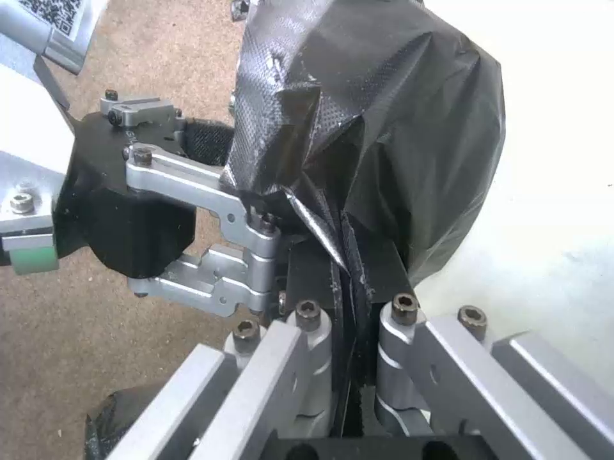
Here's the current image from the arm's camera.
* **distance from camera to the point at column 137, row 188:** 13.5 centimeters
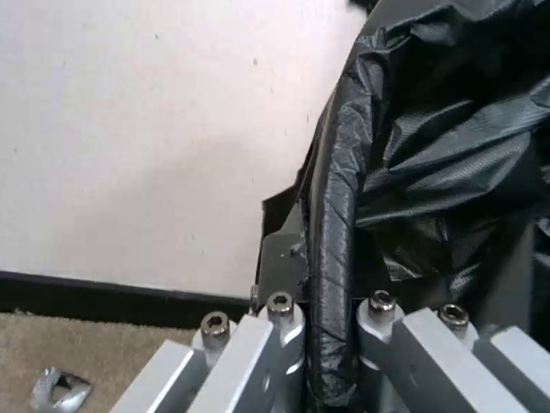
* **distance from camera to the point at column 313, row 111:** 43.6 centimeters
